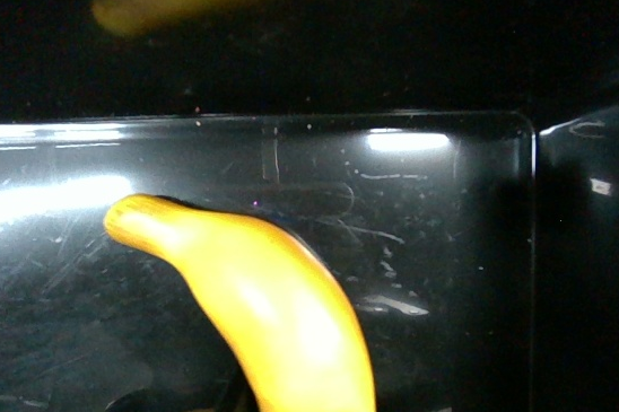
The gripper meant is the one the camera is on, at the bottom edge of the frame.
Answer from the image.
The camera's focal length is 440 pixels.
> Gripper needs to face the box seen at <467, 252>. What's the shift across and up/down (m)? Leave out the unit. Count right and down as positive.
(+0.064, -0.060)
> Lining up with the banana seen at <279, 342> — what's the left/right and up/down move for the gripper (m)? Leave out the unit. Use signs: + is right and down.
(-0.001, -0.041)
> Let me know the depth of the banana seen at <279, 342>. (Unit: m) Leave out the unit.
0.116
